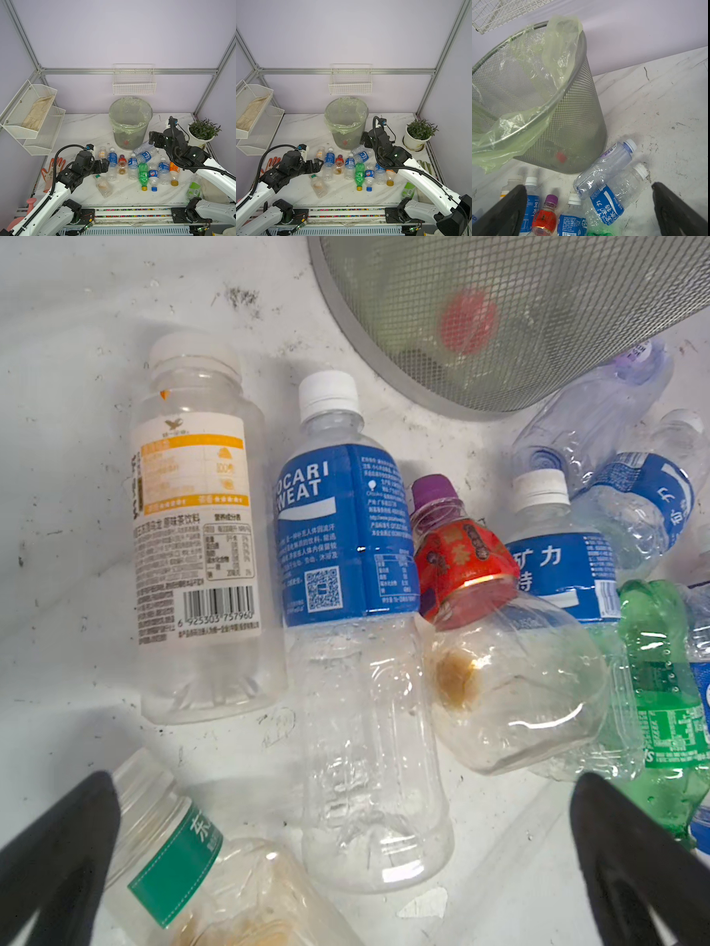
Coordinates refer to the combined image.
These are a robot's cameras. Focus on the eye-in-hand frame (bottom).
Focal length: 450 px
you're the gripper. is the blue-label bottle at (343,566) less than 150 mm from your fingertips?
Yes.
